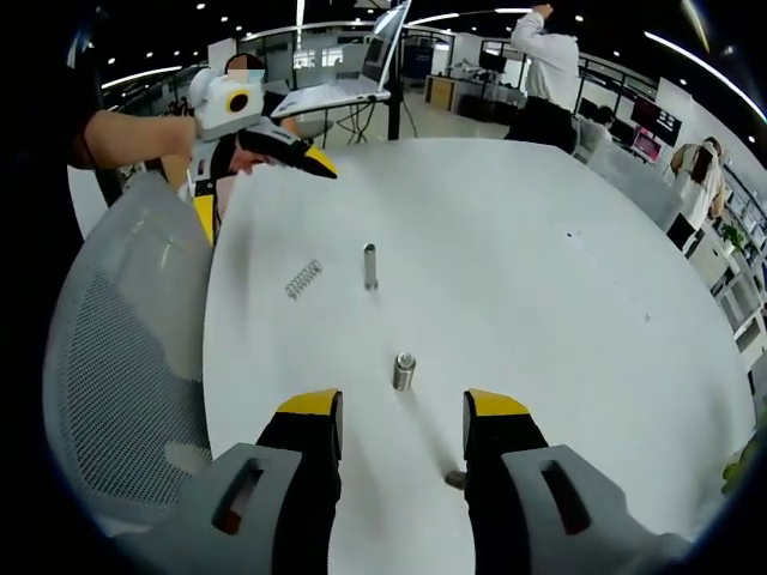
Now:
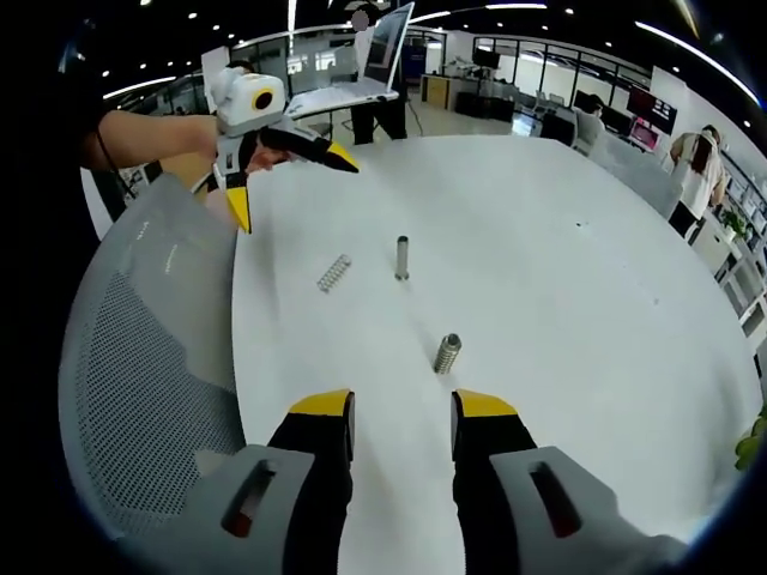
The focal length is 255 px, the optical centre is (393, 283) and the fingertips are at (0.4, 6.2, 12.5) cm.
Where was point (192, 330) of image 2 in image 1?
[172, 327]
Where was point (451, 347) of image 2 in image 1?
[404, 367]
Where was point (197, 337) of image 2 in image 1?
[176, 334]
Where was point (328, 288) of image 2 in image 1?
[297, 294]
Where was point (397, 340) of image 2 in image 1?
[360, 352]
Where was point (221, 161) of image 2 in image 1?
[193, 166]
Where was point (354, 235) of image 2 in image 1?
[329, 240]
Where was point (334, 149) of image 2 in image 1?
[313, 153]
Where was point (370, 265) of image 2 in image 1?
[341, 272]
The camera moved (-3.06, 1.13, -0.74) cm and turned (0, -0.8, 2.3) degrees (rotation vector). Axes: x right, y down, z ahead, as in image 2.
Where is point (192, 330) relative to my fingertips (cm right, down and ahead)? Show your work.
Match in image 1: (172, 327)
Lens distortion: too large to triangulate
Depth ≈ 21.9 cm
Right of the camera ≈ -23.0 cm
Down from the camera ≈ 5.3 cm
From the fingertips = (right, down, depth) - fingertips = (-23.0, 5.3, 21.9) - (0.4, 6.2, 12.5) = (-23.4, -0.9, 9.4) cm
Between the fingers? no
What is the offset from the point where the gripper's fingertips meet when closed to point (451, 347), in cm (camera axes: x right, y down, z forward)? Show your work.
Match in image 1: (404, 367)
Lens distortion: small
Without the rotation = (404, 367) rotated by (0, 0.8, -2.3) degrees = (411, 366)
Disparity in x = 411 - 451 = -40 px
Pixels from centre = 411 - 393 = 18 px
Depth = (focal length * move right - pixels from centre * move ahead) / disparity = (255 * (-3.06) - 18 * (-0.74)) / (-40) = (-780.3 - (-13.32)) / (-40) = -766.98 / (-40) = 19.2 cm
Right of the camera ≈ 4.5 cm
Down from the camera ≈ 5.0 cm
From the fingertips = (right, down, depth) - fingertips = (4.5, 5.0, 19.2) - (0.4, 6.2, 12.5) = (4.1, -1.2, 6.7) cm
Between the fingers? no
